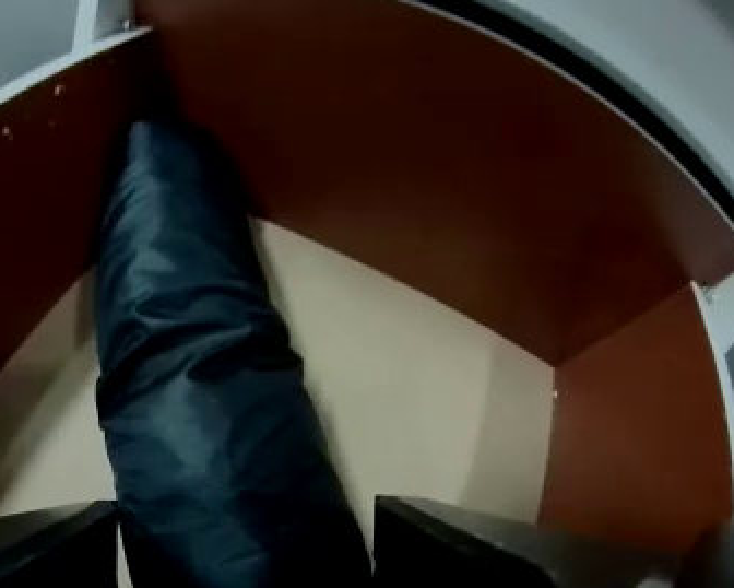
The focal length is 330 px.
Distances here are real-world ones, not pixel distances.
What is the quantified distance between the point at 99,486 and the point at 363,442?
0.384 feet

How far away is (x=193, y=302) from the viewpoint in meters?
0.086

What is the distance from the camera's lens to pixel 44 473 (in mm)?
80

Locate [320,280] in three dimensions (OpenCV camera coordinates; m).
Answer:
(-0.025, -0.007, 0.182)

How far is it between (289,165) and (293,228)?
0.133 feet

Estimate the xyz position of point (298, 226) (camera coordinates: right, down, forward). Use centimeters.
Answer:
(-3.8, -4.0, 19.0)

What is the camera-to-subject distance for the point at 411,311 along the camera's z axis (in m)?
0.191

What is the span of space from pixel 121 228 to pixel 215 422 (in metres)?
0.078

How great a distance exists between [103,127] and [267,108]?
0.076 metres

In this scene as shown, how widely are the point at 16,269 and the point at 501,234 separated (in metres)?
0.219

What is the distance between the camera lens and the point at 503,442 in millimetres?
168

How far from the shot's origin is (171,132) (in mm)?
124

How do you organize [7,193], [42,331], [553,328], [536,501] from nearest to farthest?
1. [7,193]
2. [42,331]
3. [536,501]
4. [553,328]

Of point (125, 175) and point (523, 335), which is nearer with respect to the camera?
point (125, 175)

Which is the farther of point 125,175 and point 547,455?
point 547,455

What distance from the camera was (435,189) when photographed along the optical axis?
0.153 metres

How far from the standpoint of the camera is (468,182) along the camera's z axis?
0.484ft

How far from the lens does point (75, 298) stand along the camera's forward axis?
0.124m

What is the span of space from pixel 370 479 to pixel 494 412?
8.0 cm

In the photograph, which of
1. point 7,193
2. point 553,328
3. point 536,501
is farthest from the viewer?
point 553,328

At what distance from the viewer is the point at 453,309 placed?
20.2cm

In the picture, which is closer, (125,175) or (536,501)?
(125,175)

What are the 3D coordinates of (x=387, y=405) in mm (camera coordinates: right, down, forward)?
(11, 53, 157)
